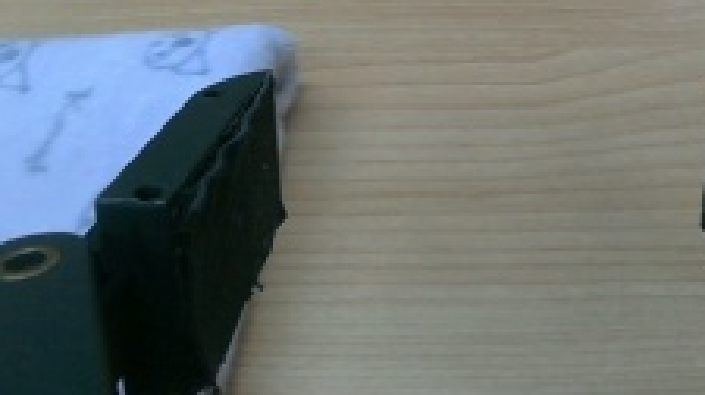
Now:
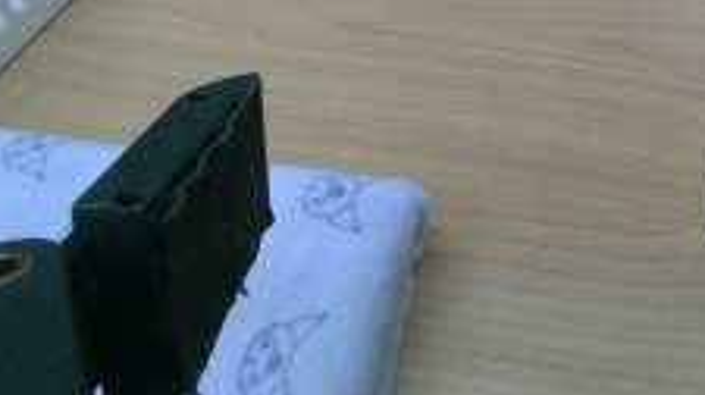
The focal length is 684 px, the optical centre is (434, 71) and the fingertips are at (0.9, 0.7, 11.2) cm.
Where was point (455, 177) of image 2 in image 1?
[330, 33]
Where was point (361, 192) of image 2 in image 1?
[212, 39]
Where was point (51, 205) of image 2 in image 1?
out of view
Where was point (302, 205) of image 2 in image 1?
[145, 60]
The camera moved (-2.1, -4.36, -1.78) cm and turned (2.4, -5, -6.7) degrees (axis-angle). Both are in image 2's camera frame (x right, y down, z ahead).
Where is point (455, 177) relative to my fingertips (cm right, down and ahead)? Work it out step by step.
Match in image 1: (330, 33)
Lens distortion: small
Corrected for the turn = (330, 33) rotated by (-2.4, 5, 6.7) degrees = (394, 54)
Disparity in y = 54 - 177 = -123 px
Pixels from centre = 54 - 71 = -17 px
Depth = (focal length * move down - pixels from centre * move ahead) / disparity = (684 * (-4.36) - (-17) * (-1.78)) / (-123) = (-2982.24 - 30.26) / (-123) = -3012.5 / (-123) = 24.5 cm
Right of the camera = (x - centre x) * depth / focal length = (455 - 434) * 24.5 / 684 = 0.8 cm
Down from the camera = (y - centre y) * depth / focal length = (177 - 71) * 24.5 / 684 = 3.8 cm
From the fingertips = (right, down, depth) - fingertips = (0.8, 3.8, 24.5) - (0.9, 0.7, 11.2) = (-0.1, 3.1, 13.3) cm
Between the fingers? no
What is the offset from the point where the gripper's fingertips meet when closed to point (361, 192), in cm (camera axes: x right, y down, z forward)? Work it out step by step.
Match in image 1: (212, 39)
Lens distortion: small
Corrected for the turn = (212, 39) rotated by (-2.4, 5, 6.7) degrees = (280, 46)
Disparity in y = 46 - 192 = -146 px
Pixels from centre = 46 - 71 = -25 px
Depth = (focal length * move down - pixels from centre * move ahead) / disparity = (684 * (-4.36) - (-25) * (-1.78)) / (-146) = (-2982.24 - 44.5) / (-146) = -3026.74 / (-146) = 20.7 cm
Right of the camera = (x - centre x) * depth / focal length = (361 - 434) * 20.7 / 684 = -2.2 cm
Down from the camera = (y - centre y) * depth / focal length = (192 - 71) * 20.7 / 684 = 3.7 cm
From the fingertips = (right, down, depth) - fingertips = (-2.2, 3.7, 20.7) - (0.9, 0.7, 11.2) = (-3.1, 3.0, 9.5) cm
Between the fingers? no
